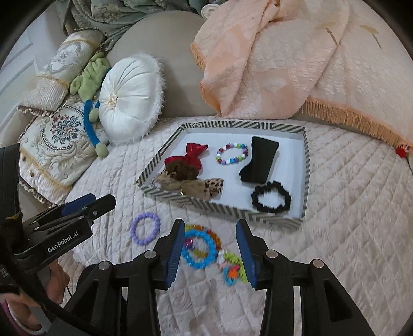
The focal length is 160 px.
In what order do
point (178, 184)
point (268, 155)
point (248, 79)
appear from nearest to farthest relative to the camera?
point (268, 155)
point (178, 184)
point (248, 79)

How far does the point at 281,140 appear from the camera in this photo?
13.08 inches

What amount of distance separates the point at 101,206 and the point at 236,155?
27.5 centimetres

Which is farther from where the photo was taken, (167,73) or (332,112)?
(167,73)

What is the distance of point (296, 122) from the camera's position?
36.9 cm

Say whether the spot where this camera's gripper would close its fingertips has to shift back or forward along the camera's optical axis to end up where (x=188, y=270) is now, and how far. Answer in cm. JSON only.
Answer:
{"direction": "forward", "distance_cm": 8.2}

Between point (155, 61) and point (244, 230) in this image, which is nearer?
point (244, 230)

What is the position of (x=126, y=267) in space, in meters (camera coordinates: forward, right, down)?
(0.068, -0.043, 0.044)

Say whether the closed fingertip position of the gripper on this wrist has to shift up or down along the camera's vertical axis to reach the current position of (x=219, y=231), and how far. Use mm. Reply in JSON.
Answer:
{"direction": "down", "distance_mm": 38}

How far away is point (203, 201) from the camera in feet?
0.803

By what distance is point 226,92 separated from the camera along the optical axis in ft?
1.341

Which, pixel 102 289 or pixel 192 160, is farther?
pixel 192 160

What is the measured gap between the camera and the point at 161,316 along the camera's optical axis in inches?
6.76

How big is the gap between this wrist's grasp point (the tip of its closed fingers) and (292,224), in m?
0.136

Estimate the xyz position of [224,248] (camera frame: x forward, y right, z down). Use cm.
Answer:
(22.3, 2.5, 9.6)

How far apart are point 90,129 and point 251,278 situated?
814 mm

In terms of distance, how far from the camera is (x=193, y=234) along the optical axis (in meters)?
0.241

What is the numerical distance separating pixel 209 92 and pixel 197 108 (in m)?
0.142

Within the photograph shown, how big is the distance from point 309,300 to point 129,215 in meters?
0.348

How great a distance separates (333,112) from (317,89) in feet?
0.236

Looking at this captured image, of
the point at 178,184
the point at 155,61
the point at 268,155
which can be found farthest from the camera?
the point at 155,61

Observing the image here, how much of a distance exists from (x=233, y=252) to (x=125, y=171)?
15.35 inches

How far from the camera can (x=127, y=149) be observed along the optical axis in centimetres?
53.4

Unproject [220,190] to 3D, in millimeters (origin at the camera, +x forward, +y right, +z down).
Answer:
(283, 23, 11)

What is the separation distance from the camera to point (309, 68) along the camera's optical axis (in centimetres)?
23.8

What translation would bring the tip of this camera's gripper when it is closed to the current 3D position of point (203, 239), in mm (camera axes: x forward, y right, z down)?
(107, -8, 50)

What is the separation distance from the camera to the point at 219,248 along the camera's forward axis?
0.220m
